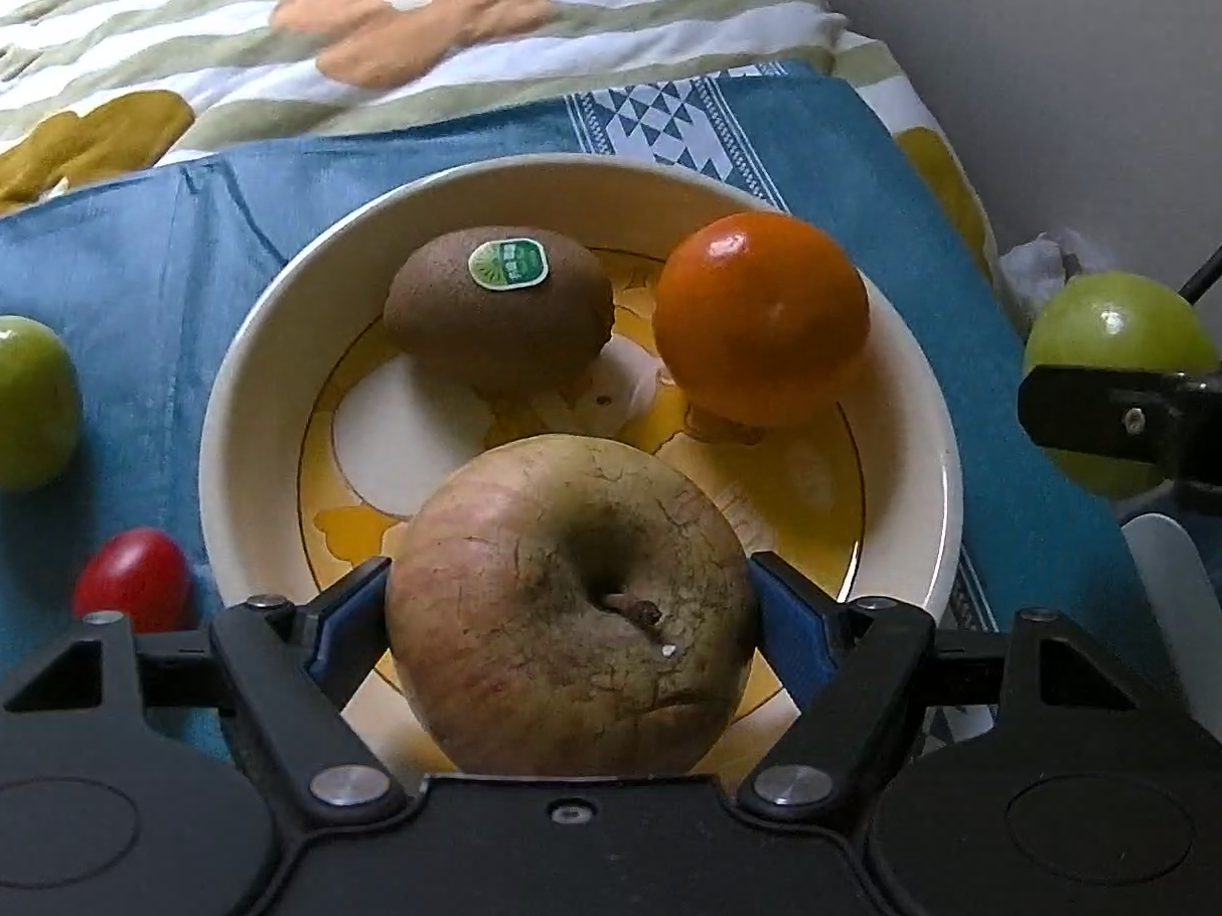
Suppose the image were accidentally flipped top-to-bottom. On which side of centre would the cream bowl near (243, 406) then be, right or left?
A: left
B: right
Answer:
A
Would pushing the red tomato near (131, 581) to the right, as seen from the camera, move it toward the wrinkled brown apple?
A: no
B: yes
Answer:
B
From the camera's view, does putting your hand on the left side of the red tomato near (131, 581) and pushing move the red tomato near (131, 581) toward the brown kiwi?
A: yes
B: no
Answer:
A
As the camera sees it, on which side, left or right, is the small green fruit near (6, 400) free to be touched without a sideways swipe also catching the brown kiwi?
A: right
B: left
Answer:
B
